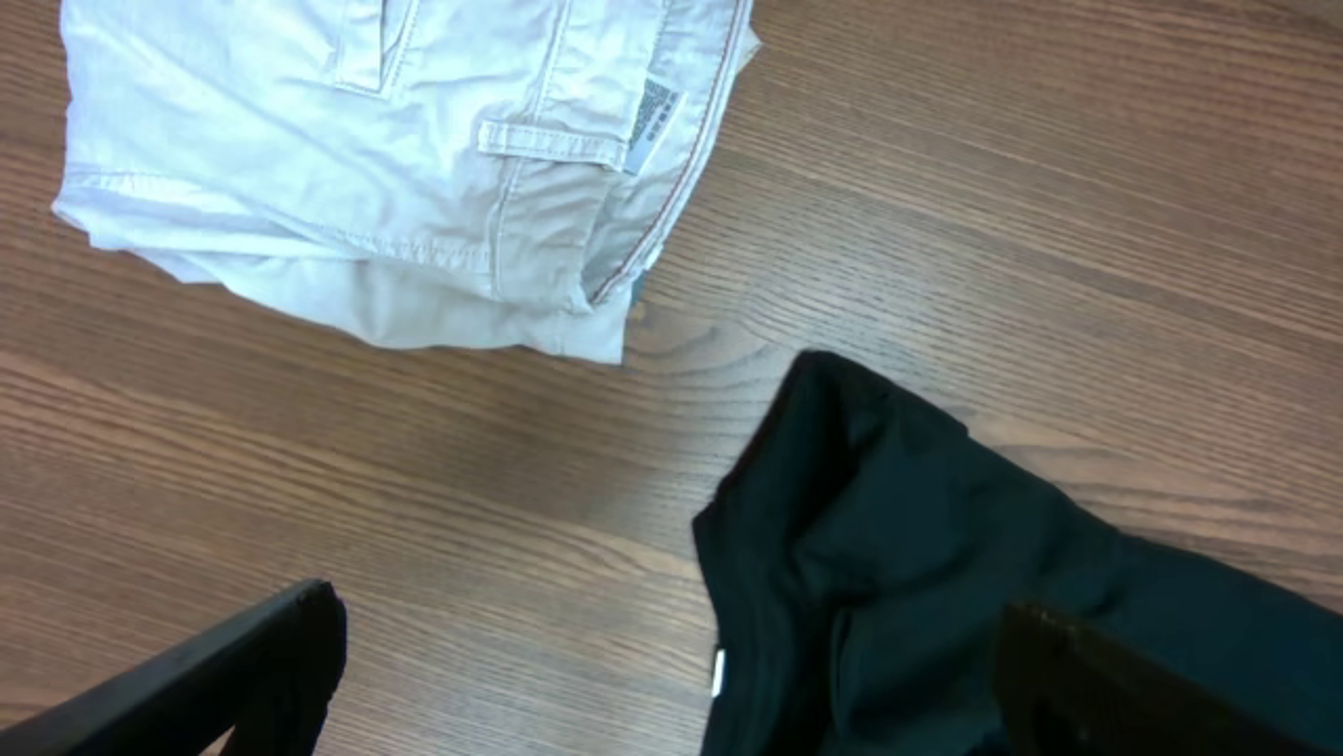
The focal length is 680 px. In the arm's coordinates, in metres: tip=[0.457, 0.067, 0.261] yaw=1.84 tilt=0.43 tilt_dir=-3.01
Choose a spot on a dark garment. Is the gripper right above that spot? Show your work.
Dark garment: pixel (878, 532)
Going straight down, the gripper lands at: (640, 429)
Offset right in the image ≈ 0.126 m
Offset up in the image ≈ -0.054 m
Image right, in the arm's axes = (cos(yaw), sin(yaw)) = (cos(1.84), sin(1.84)) = (-0.266, 0.964)
Image up, in the arm's axes = (-sin(yaw), cos(yaw)) = (-0.964, -0.266)
Move = offset right × image right + offset up × image up = 0.126 × (-0.266, 0.964) + (-0.054) × (-0.964, -0.266) = (0.019, 0.136) m
Goal = tip + move = (0.457, 0.067) + (0.019, 0.136) = (0.476, 0.203) m
Length of the move = √(0.019² + 0.136²) = 0.137 m
Lined up (within 0.02 m)? 0.137 ≥ 0.02, so no
